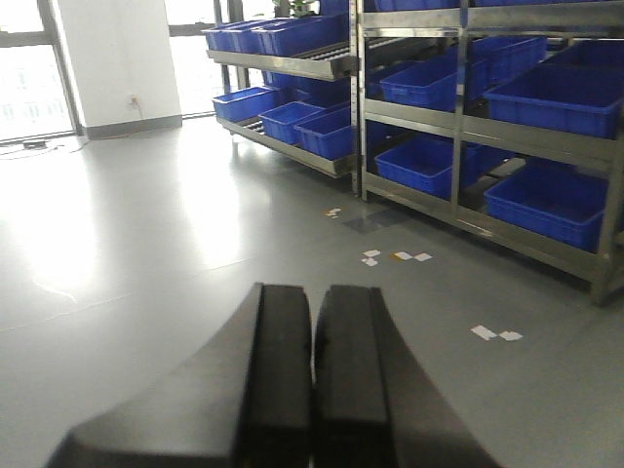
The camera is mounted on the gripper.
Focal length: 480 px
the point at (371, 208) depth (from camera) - 2.558 meters
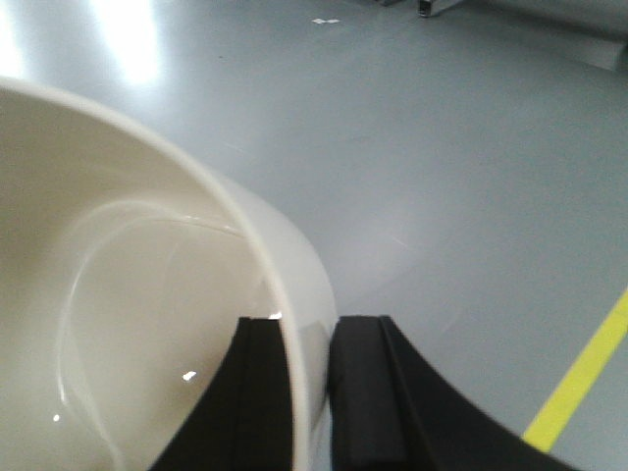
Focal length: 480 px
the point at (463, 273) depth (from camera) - 1.370 meters
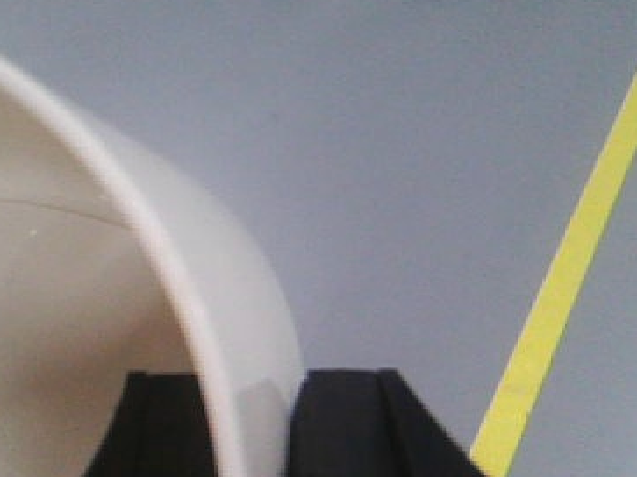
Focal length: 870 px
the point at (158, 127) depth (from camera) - 1.663 meters
